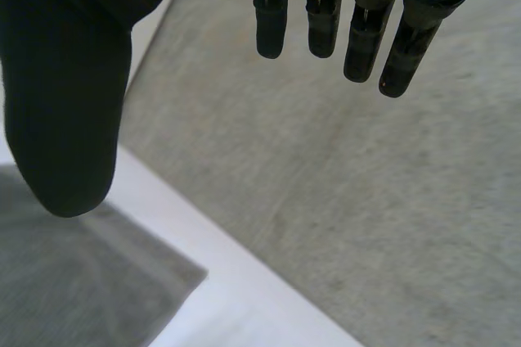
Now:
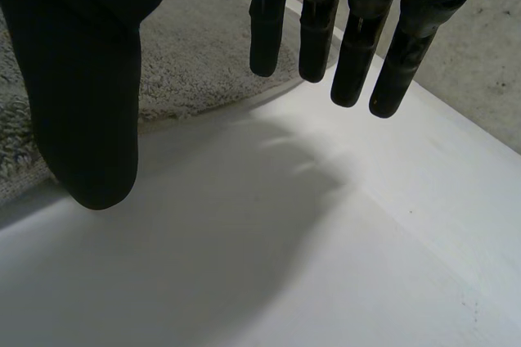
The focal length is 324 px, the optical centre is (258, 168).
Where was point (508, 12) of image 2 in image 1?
[332, 229]
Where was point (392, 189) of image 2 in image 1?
out of view
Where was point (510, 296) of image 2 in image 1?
out of view
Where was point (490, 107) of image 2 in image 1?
[333, 300]
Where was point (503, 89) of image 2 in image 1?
[339, 286]
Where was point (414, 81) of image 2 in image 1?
[275, 274]
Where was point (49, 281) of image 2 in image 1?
out of view
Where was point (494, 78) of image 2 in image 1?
[332, 277]
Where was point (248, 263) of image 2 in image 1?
out of view
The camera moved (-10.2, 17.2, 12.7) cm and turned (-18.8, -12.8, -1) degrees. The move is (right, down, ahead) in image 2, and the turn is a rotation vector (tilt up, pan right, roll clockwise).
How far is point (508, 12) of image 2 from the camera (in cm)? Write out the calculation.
Same point in image 1: (332, 229)
Lens distortion: small
Corrected for the turn = (332, 229) rotated by (18.8, 12.8, 1) degrees = (413, 124)
Shift in y = 124 - 12 = 112 px
Pixels from centre = 124 - 168 = -44 px
Depth = (focal length · move down - pixels from centre · move ahead) / shift = (324 · 17.2 - (-44) · 12.7) / 112 = (5572.8 - (-558.8)) / 112 = 6131.6 / 112 = 54.7 cm
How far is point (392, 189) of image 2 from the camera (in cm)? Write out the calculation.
Same point in image 1: out of view, so can't triangulate
Estimated depth ≈ 21.1 cm
